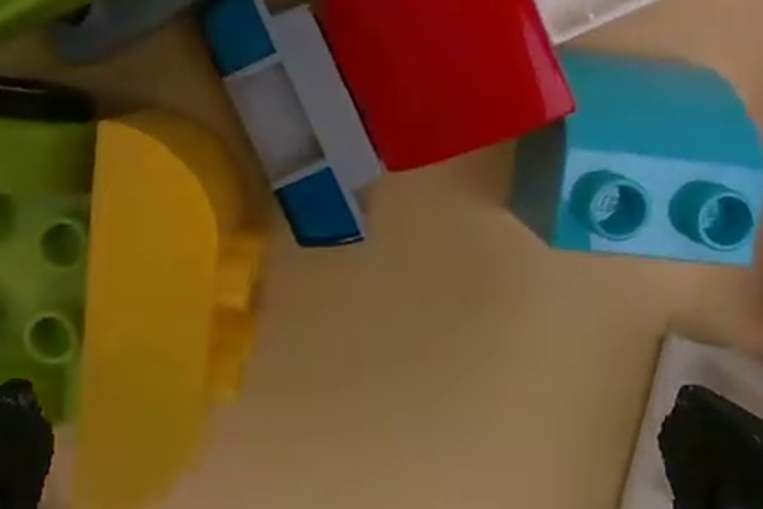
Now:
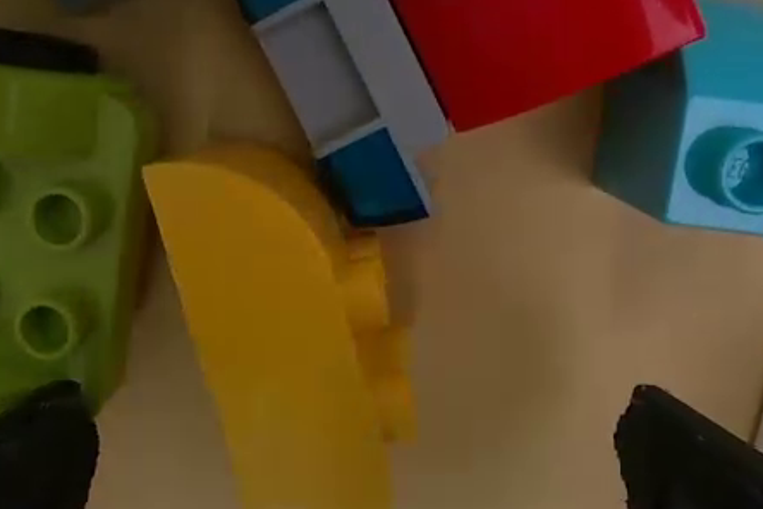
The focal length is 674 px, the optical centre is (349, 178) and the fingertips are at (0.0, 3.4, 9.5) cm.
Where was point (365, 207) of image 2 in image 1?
[309, 230]
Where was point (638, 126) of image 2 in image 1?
[537, 168]
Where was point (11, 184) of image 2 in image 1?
[20, 216]
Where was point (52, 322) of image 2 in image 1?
[57, 331]
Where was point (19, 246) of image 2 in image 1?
[28, 268]
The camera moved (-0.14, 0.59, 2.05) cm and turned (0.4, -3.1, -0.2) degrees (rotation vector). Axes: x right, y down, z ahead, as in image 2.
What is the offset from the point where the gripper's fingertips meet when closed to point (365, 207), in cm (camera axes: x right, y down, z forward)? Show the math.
Same point in image 1: (309, 230)
Lens distortion: small
Without the rotation = (309, 230) rotated by (-0.4, 3.1, 0.2) degrees = (345, 235)
Parallax in y = 235 - 207 = 28 px
Pixels from centre = 235 - 178 = 57 px
Depth = (focal length * move down - pixels from centre * move ahead) / parallax = (674 * 0.59 - 57 * 2.05) / 28 = (397.66 - 116.85) / 28 = 280.81 / 28 = 10.0 cm
Right of the camera = (x - centre x) * depth / focal length = (365 - 349) * 10.0 / 674 = 0.2 cm
Down from the camera = (y - centre y) * depth / focal length = (207 - 178) * 10.0 / 674 = 0.4 cm
Offset = (right, down, depth) - fingertips = (0.2, 0.4, 10.0) - (0.0, 3.4, 9.5) = (0.2, -3.0, 0.5) cm
If I closed now, would that point be between the fingertips? no
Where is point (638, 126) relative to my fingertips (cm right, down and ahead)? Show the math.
Same point in image 1: (537, 168)
Lens distortion: small
Without the rotation = (537, 168) rotated by (-0.4, 3.1, 0.2) degrees = (577, 173)
Parallax in x = 577 - 638 = -61 px
Pixels from centre = 577 - 349 = 228 px
Depth = (focal length * move right - pixels from centre * move ahead) / parallax = (674 * (-0.14) - 228 * 2.05) / (-61) = (-94.36 - 467.4) / (-61) = -561.76 / (-61) = 9.2 cm
Right of the camera = (x - centre x) * depth / focal length = (638 - 349) * 9.2 / 674 = 3.9 cm
Down from the camera = (y - centre y) * depth / focal length = (126 - 178) * 9.2 / 674 = -0.7 cm
Offset = (right, down, depth) - fingertips = (3.9, -0.7, 9.2) - (0.0, 3.4, 9.5) = (3.9, -4.1, -0.3) cm
If I closed now, would that point be between the fingertips? no
